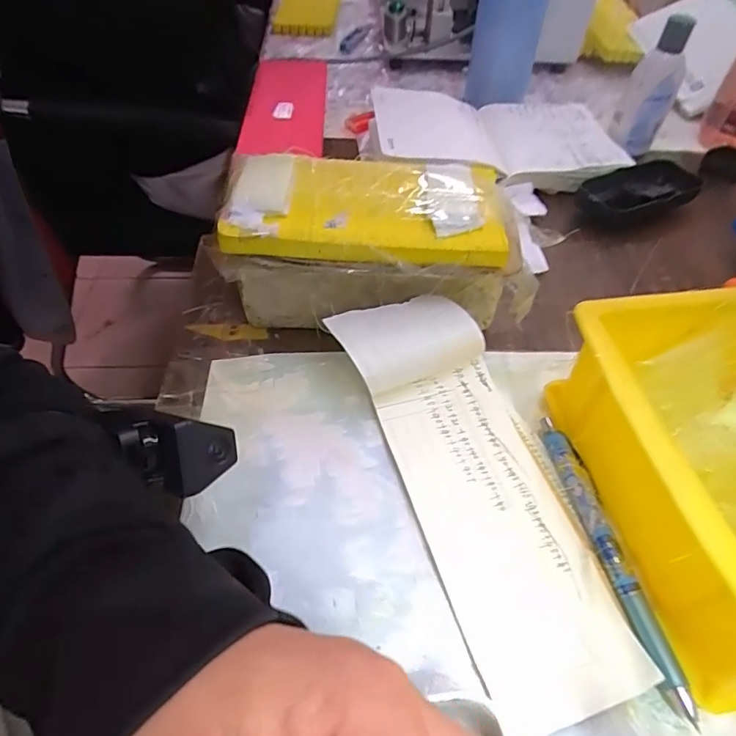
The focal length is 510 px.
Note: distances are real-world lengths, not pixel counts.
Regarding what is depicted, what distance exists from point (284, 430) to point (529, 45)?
18.36 inches

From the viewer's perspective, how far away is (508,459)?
284 mm

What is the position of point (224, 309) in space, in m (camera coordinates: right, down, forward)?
(-0.099, -0.040, 0.354)

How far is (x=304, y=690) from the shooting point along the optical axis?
0.10 meters

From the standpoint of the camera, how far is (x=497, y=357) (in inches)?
13.17

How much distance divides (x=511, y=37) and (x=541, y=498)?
0.45 metres

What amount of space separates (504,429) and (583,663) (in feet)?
0.39

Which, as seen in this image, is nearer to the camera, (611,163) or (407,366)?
(407,366)

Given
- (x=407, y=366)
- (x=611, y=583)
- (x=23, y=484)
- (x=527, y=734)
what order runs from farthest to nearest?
(x=407, y=366) > (x=611, y=583) > (x=527, y=734) > (x=23, y=484)

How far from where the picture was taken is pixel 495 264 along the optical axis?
27.6 cm

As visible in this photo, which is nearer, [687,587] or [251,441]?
[687,587]

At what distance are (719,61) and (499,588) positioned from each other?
0.61 meters

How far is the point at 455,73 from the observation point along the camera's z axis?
0.61 meters

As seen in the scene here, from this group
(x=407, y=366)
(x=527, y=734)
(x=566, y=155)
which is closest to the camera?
(x=527, y=734)

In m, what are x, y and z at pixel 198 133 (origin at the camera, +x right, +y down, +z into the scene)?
(-0.222, -0.307, 0.670)

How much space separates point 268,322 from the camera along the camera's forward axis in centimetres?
33.7

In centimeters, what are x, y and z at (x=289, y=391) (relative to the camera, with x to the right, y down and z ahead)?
(-4.7, 1.4, 31.1)

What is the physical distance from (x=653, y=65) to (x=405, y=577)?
18.98 inches

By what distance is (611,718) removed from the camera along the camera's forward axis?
0.21m

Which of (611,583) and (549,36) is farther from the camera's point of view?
(549,36)

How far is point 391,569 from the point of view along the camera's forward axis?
0.24 m

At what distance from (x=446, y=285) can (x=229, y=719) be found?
252 millimetres

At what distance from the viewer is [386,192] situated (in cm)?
28.7
